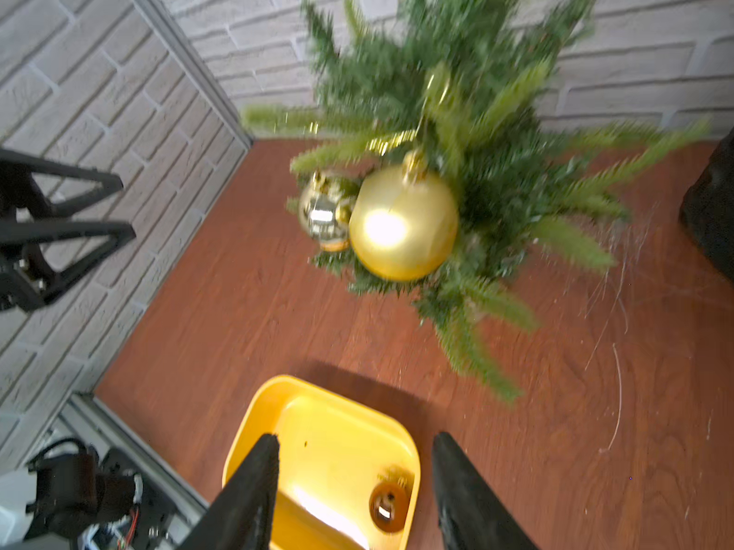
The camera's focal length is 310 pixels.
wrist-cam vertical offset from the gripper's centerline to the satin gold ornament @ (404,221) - Up by 0.038 m.
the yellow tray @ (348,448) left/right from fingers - Left by 0.013 m.
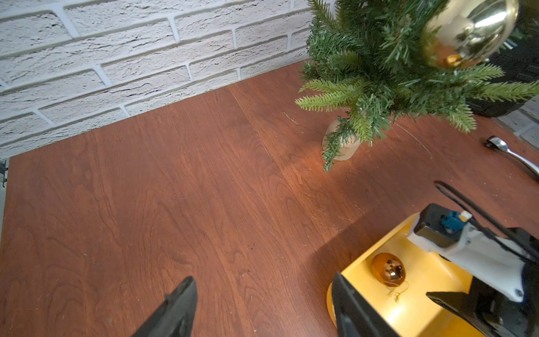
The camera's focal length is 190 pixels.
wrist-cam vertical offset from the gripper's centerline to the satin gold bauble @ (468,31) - Up by 0.114 m.
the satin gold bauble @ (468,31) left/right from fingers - Right by 0.158 m.
